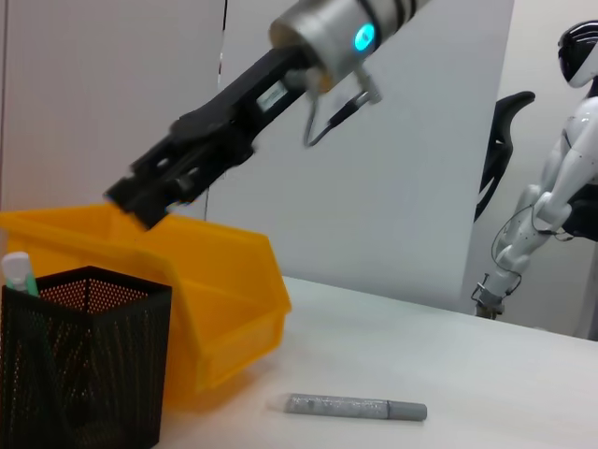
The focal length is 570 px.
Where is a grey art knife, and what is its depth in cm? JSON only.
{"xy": [355, 408], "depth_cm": 45.4}
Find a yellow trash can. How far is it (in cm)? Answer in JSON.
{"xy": [224, 299], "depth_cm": 53.4}
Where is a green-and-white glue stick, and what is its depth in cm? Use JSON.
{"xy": [19, 271], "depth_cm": 33.8}
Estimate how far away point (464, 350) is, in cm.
63.9
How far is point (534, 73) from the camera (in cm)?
227.1
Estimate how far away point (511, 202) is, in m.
2.384
